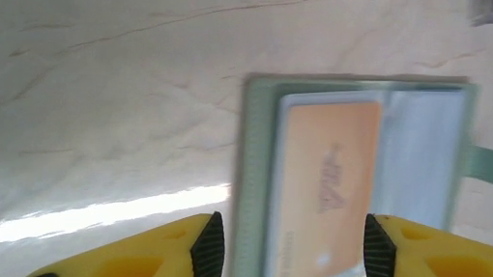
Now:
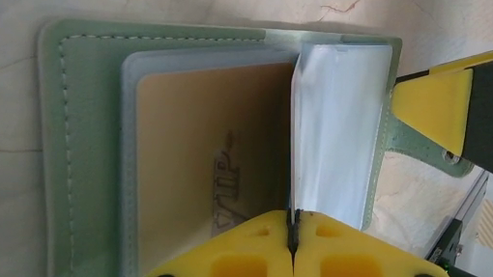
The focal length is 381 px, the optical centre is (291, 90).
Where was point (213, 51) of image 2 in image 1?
[341, 84]
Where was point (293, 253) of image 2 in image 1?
on the gripper
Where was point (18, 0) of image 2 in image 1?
[261, 51]
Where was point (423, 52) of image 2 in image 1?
out of view
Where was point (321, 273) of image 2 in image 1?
on the gripper
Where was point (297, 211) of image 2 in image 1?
on the gripper
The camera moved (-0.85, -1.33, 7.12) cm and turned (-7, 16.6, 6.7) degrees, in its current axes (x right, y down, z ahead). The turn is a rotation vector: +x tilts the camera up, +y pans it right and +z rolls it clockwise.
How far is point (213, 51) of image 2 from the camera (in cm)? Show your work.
In image 1: (341, 84)
Lens distortion: small
Corrected for the turn = (341, 84) rotated by (7, -16.6, -6.7) degrees = (226, 37)
Parallax in y = 37 − 51 = -14 px
Pixels from centre = 37 − 90 = -53 px
Depth = (focal length × move down − pixels from centre × move ahead) ÷ parallax = (381 × (-1.33) − (-53) × 7.12) ÷ (-14) = (-506.73 − (-377.36)) ÷ (-14) = -129.37 ÷ (-14) = 9.2 cm
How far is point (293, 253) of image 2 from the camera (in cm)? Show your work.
In image 1: it moves with the camera, so can't triangulate
Depth ≈ 7.0 cm
